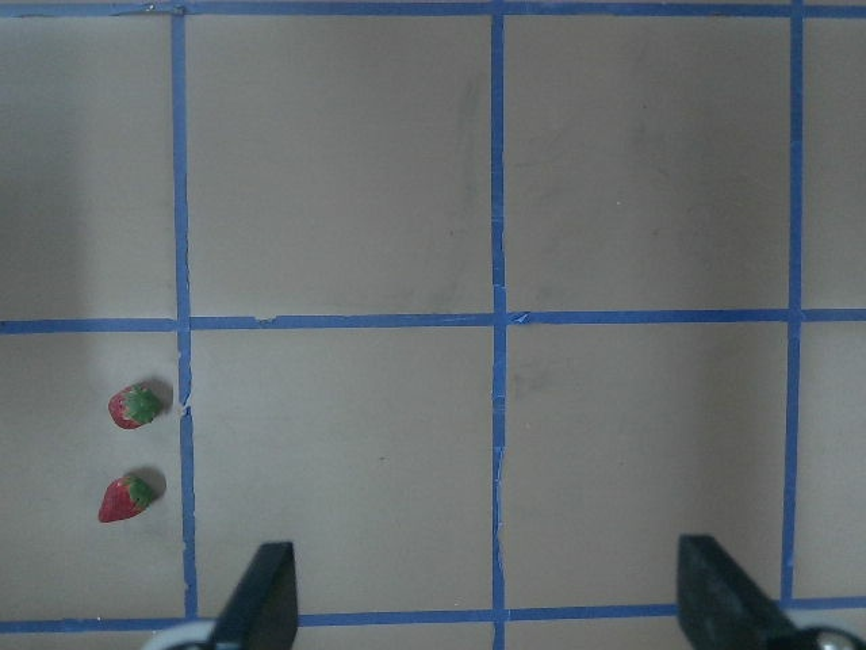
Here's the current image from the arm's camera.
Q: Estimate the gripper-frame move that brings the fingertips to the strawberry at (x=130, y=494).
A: Left: 244 millimeters, down: 100 millimeters, forward: 299 millimeters
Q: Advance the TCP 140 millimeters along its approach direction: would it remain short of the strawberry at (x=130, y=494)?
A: Yes
